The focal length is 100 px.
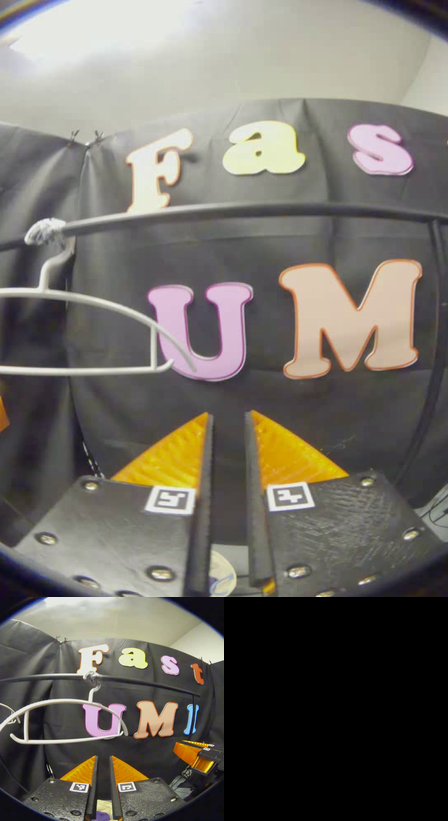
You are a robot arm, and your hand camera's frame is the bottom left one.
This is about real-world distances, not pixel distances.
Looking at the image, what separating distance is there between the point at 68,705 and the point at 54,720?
7.60 inches

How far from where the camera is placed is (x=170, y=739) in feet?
2.17

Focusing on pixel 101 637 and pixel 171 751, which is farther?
pixel 101 637

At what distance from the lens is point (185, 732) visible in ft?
2.04

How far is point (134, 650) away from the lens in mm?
693

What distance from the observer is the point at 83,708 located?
70.0cm

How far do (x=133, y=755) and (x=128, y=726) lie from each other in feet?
0.93

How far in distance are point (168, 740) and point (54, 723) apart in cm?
94.1

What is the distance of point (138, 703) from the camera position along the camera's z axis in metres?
0.63

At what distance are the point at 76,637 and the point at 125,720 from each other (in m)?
1.27

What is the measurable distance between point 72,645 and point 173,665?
1.09 meters

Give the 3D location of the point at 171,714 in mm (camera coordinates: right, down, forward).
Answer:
(438, 43, 650)

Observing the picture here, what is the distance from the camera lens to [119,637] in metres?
0.80

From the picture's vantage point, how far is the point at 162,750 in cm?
66.0

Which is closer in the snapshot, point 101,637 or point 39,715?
point 39,715

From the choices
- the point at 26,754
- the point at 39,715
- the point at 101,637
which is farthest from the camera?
the point at 101,637

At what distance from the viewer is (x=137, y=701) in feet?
2.10

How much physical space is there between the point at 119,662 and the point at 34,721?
0.87m

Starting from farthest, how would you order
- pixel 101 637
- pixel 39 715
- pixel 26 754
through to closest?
1. pixel 101 637
2. pixel 39 715
3. pixel 26 754

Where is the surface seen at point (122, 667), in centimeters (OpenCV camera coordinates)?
(8.5, -36.0, 70.2)

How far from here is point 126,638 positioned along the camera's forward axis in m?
0.79

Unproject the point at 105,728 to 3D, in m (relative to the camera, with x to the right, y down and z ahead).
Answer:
(-0.043, 0.152, 0.681)
